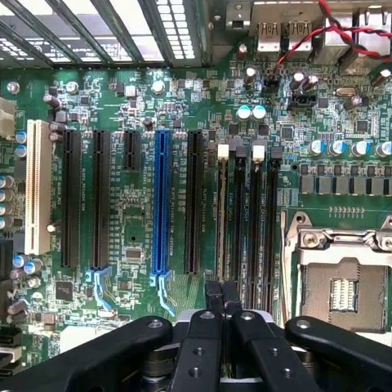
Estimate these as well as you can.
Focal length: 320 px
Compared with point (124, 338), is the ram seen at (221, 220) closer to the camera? no
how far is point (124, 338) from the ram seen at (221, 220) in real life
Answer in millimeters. 119 mm
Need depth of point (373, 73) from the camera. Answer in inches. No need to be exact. 8 in
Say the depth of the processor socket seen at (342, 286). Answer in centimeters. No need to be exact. 20 cm
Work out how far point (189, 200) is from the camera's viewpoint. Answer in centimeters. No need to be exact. 20 cm
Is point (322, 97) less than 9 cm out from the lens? no
